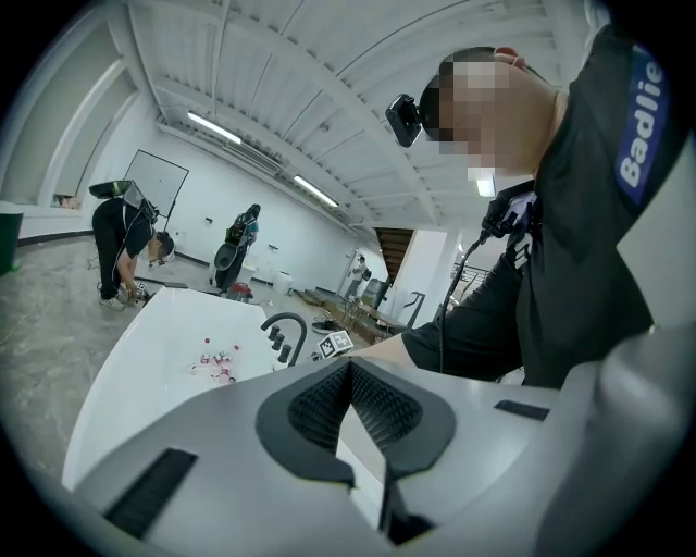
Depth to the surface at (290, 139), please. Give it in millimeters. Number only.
2359

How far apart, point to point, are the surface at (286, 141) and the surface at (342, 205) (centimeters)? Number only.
210.8

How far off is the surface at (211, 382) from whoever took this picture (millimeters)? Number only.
755

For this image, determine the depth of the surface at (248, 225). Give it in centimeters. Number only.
253.2

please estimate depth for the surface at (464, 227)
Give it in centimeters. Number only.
258.0

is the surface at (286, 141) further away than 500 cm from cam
No.

